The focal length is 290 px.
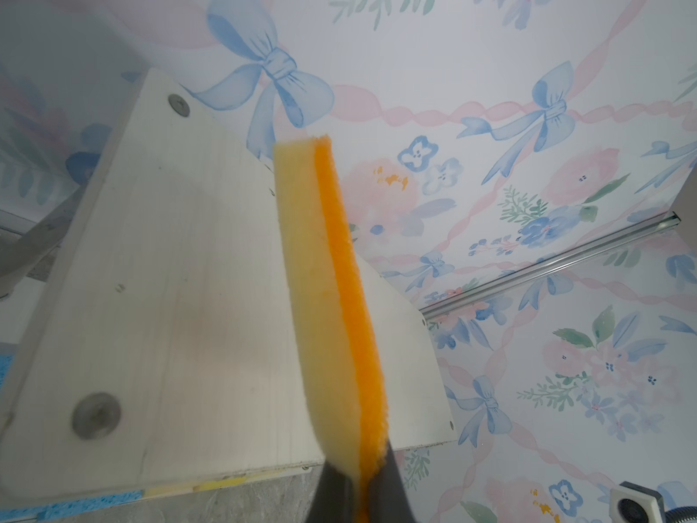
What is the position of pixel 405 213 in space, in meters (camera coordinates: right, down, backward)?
(0.109, -0.084, -0.554)

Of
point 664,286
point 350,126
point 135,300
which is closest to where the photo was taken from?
point 135,300

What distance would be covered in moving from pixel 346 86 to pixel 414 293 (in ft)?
2.018

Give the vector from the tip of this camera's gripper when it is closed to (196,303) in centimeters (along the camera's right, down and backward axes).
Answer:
(-7.4, -3.4, -4.7)

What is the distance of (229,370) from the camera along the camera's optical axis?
0.141m

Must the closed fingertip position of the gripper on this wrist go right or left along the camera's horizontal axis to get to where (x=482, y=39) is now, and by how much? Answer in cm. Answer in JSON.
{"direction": "right", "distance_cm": 14.9}

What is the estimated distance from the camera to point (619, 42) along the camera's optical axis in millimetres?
362

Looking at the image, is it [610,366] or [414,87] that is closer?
[414,87]

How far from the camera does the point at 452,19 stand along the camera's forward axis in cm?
30.9

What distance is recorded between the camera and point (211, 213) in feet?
0.563

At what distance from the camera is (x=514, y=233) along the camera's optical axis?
0.686 meters

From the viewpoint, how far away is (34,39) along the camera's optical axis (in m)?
0.264

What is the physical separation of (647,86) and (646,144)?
14.4 cm

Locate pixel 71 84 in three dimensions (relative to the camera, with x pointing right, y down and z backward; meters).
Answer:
(-0.266, -0.159, -0.295)

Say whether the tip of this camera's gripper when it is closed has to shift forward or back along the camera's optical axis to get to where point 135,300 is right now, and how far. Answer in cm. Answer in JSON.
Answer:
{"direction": "forward", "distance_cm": 2.5}

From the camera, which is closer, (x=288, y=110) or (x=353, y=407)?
(x=353, y=407)

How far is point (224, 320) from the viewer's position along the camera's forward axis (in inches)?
5.92

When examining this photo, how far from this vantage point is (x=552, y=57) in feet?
1.188

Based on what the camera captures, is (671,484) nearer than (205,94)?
No

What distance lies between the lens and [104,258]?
11.4cm

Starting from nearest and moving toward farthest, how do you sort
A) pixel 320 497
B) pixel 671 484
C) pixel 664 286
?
1. pixel 320 497
2. pixel 671 484
3. pixel 664 286

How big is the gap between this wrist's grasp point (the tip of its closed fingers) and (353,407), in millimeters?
30

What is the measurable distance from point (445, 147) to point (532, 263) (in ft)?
1.876

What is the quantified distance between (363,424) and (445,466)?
3.027 ft

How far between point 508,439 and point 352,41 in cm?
88.4

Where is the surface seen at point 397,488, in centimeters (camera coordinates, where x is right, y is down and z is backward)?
(1.1, 4.8, -6.4)

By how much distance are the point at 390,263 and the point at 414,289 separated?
18.4 cm
